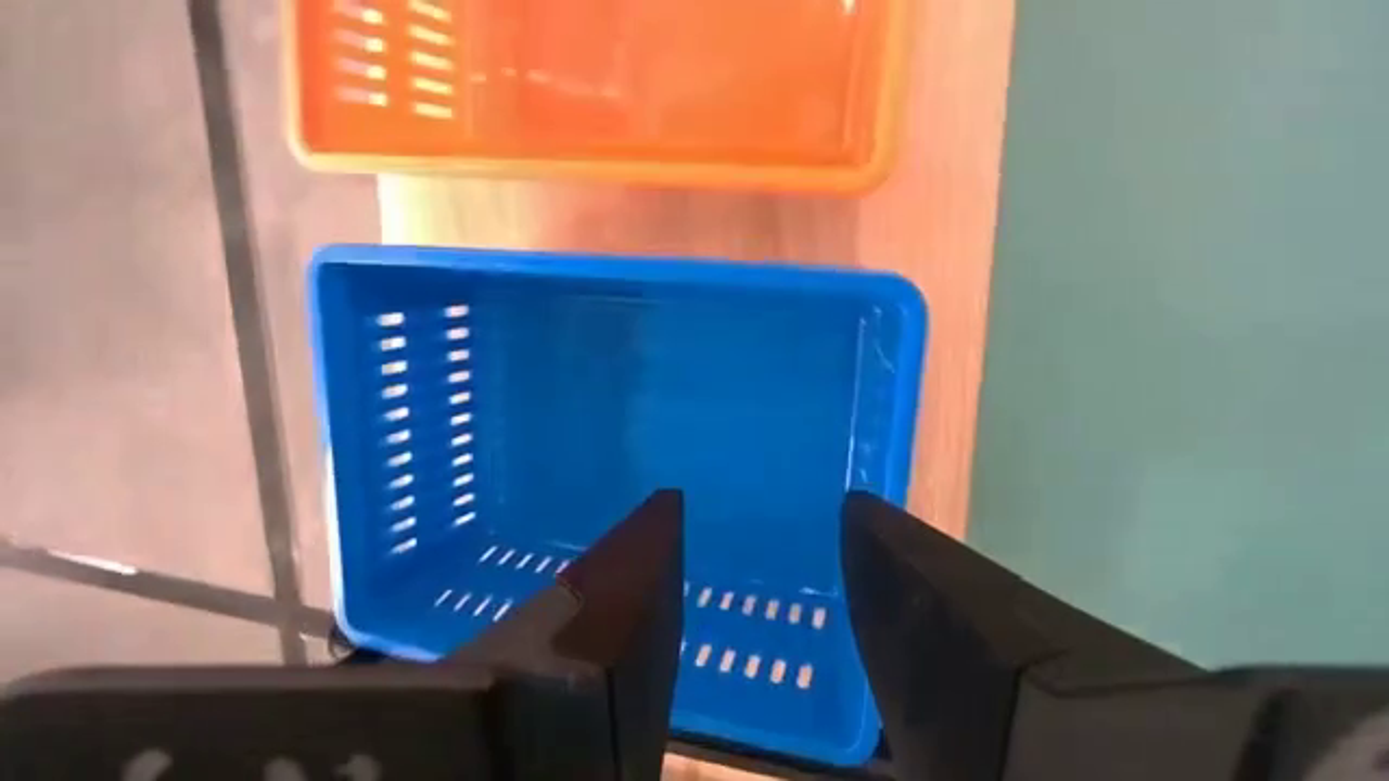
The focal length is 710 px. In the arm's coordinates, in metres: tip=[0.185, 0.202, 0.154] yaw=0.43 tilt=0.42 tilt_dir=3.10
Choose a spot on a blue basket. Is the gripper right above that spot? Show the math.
Blue basket: at (632, 437)
Going straight down, the gripper lands at: (892, 381)
Gap right in the picture ~ -0.084 m
Gap up in the picture ~ -0.018 m
Picture right, in the arm's axes = (cos(yaw), sin(yaw)) = (cos(0.43), sin(0.43)) = (0.909, 0.417)
Picture up, in the arm's axes = (-sin(yaw), cos(yaw)) = (-0.417, 0.909)
Move = gap right * picture right + gap up * picture up = -0.084 * (0.909, 0.417) + (-0.018) * (-0.417, 0.909) = (-0.069, -0.051) m
Goal = tip + move = (0.185, 0.202) + (-0.069, -0.051) = (0.116, 0.151) m
Length of the move = sqrt((-0.069)**2 + (-0.051)**2) = 0.086 m
Lined up (within 0.02 m)? 0.086 >= 0.02, so no
